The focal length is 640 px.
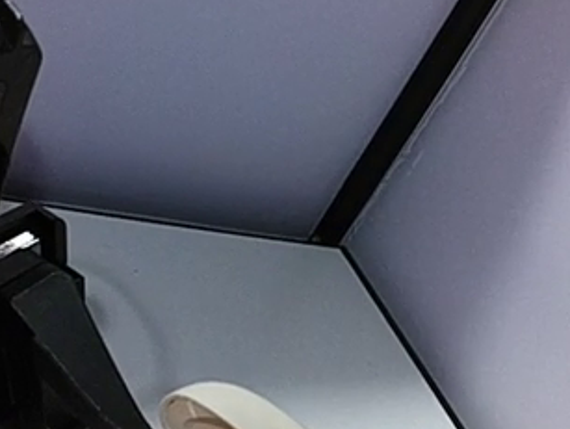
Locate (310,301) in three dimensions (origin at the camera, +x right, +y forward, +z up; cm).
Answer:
(3.0, 72.2, -10.0)

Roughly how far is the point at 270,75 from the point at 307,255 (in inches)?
9.11

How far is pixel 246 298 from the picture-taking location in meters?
0.669

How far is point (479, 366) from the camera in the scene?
26.92 inches

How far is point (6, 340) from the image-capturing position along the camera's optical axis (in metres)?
0.154

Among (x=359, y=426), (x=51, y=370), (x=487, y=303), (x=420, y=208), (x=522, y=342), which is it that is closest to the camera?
(x=51, y=370)

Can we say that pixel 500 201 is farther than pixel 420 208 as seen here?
No

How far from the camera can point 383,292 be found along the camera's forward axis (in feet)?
2.726

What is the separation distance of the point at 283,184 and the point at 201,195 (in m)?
0.113

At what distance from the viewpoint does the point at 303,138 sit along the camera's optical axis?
798 millimetres

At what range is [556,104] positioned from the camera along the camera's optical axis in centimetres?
64.1

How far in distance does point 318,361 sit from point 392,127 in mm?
341

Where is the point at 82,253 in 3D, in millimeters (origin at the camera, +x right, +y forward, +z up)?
(-197, 597, -39)

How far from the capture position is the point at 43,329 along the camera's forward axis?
14.6 centimetres

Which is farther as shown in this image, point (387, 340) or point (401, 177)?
point (401, 177)

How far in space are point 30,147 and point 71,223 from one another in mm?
106

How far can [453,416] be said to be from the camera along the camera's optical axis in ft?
2.276

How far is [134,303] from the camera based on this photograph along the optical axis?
578 mm

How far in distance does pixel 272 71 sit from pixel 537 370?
44.1cm

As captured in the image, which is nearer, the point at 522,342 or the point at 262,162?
the point at 522,342

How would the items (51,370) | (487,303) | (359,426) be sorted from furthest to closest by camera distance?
(487,303) → (359,426) → (51,370)

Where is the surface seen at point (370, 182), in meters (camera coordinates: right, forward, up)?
(0.116, 0.860, 0.043)

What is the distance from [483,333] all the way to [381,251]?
0.668 ft
